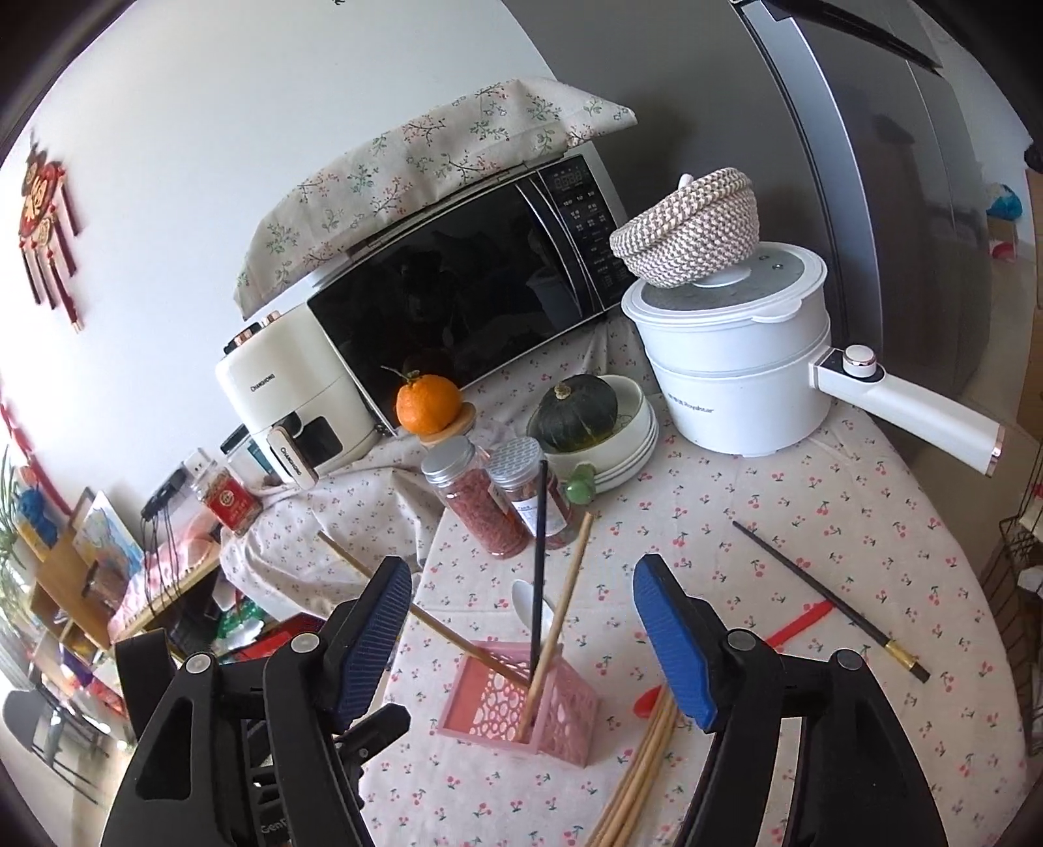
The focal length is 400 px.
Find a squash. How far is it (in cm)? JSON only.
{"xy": [577, 413], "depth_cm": 43.9}
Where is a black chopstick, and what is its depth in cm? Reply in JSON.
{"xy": [538, 598], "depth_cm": 21.6}
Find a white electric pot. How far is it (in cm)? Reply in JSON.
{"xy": [748, 365], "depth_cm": 31.6}
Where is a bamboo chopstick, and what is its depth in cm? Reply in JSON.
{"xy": [508, 674], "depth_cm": 26.2}
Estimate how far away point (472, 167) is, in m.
0.415
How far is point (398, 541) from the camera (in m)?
0.681
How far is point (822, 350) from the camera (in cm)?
30.0
